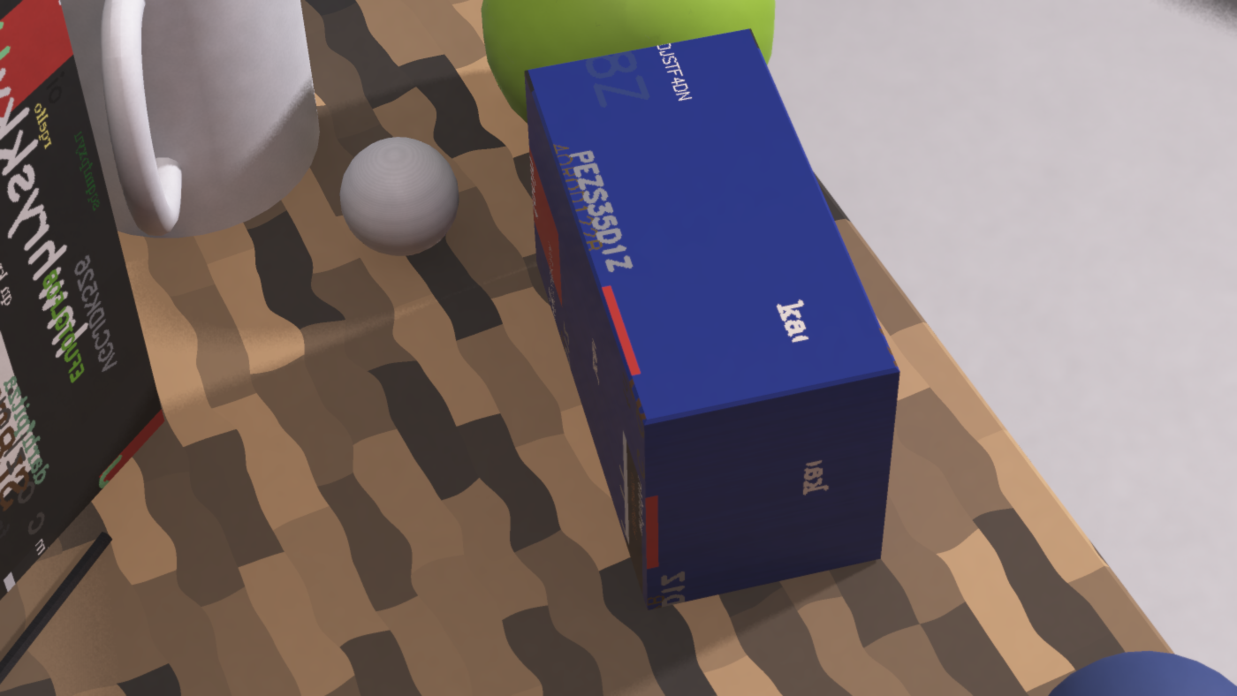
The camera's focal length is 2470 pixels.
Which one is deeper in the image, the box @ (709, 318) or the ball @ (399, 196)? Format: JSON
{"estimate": "ball"}
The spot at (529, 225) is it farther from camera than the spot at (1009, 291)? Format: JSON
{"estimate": false}
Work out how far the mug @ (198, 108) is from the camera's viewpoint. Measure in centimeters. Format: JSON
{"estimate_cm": 66.2}
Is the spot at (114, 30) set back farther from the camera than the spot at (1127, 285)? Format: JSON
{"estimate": false}
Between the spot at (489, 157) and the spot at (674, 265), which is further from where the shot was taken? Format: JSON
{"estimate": "spot at (489, 157)"}
